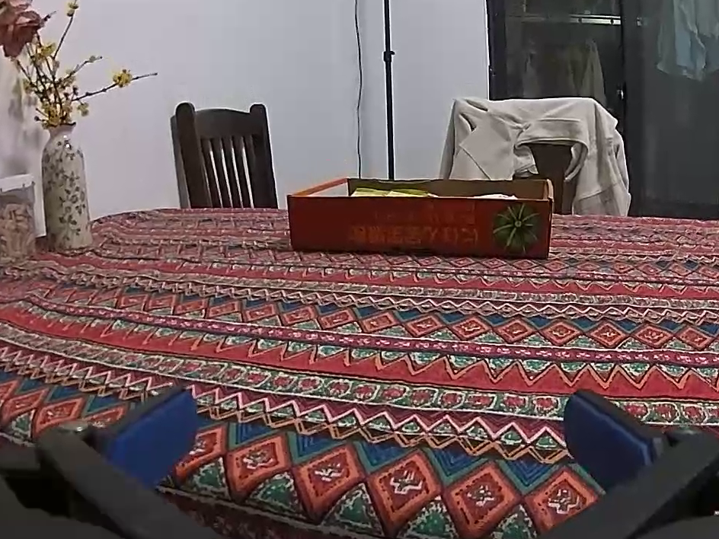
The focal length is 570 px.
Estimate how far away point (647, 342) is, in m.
0.37
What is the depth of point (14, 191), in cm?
64.4
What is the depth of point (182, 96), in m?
1.18
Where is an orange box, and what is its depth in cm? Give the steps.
Pixel: (455, 223)
Endpoints: (289, 218), (550, 218)
Size in the image = 550 - 289 = 261 px
True size ≈ 30.9 cm
Depth = focal length * true size / size in the image = 570 * 30.9 / 261 = 67.5 cm
